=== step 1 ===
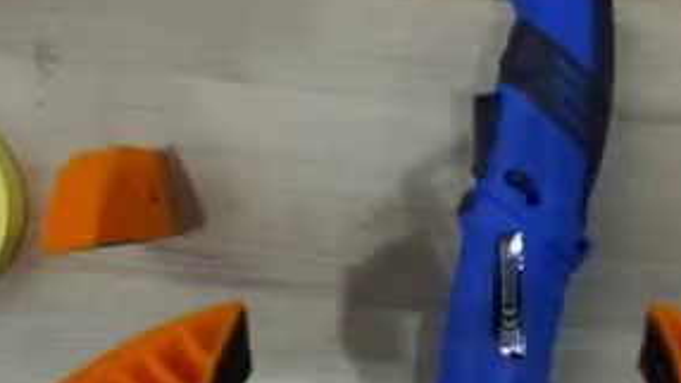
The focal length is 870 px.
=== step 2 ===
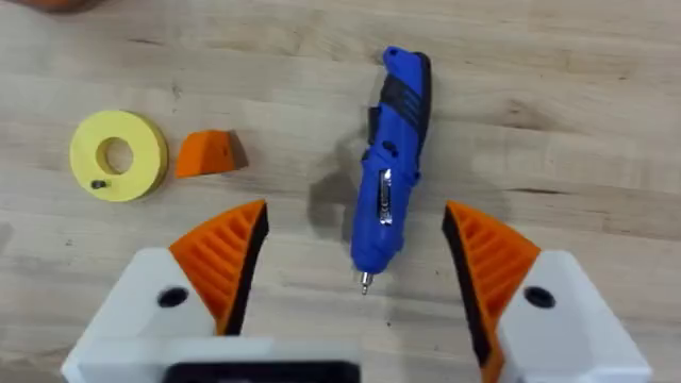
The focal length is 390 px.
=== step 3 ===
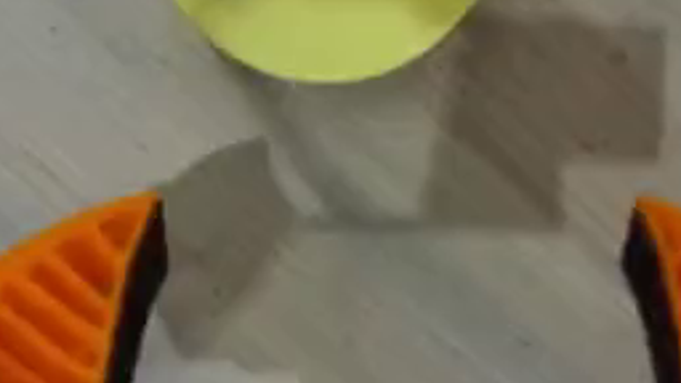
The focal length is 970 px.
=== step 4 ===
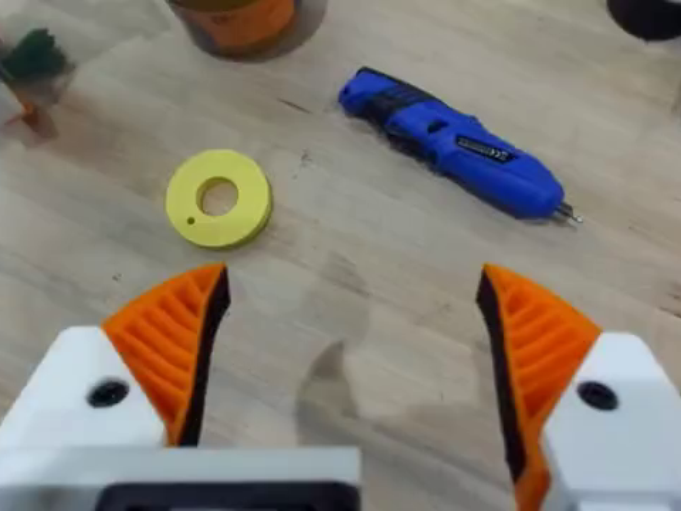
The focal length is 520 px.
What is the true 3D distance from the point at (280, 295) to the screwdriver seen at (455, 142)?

They're about 0.193 meters apart.

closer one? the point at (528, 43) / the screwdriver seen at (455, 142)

The screwdriver seen at (455, 142) is nearer the lens.

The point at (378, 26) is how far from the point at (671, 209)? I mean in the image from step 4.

About 0.315 meters apart.

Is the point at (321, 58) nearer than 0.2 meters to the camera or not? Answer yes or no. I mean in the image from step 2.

no

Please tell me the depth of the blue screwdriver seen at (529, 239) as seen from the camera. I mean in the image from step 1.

It's roughly 0.341 meters from the lens.

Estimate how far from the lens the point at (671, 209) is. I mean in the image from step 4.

About 0.448 meters.

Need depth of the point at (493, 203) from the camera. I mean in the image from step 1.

The camera is 0.346 meters from the point at (493, 203).

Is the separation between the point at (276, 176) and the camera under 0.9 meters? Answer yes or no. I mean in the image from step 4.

yes

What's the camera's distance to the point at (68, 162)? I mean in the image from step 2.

It's about 0.395 meters away.

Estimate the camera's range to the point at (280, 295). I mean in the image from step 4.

0.440 meters from the camera.

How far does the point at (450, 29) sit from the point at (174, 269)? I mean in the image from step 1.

My estimate is 0.164 meters.

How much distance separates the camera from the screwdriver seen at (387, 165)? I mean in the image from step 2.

The screwdriver seen at (387, 165) sits about 0.347 meters away.

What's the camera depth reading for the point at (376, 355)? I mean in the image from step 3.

0.278 meters, roughly.

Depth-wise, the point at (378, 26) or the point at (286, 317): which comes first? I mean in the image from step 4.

The point at (286, 317).

